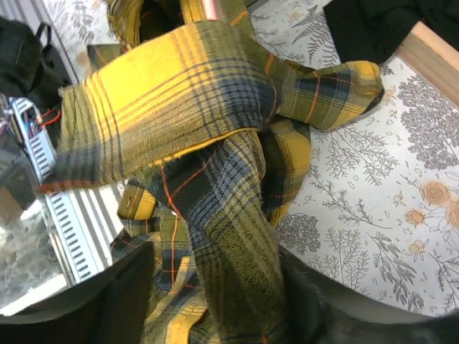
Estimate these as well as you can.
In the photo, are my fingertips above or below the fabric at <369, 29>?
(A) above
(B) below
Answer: (B) below
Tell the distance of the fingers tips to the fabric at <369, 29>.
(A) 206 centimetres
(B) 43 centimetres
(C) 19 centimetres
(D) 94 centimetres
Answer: (B) 43 centimetres
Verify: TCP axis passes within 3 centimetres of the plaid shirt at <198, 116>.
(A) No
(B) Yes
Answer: (A) No
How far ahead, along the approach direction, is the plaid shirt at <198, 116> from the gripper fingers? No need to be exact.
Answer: 2 centimetres
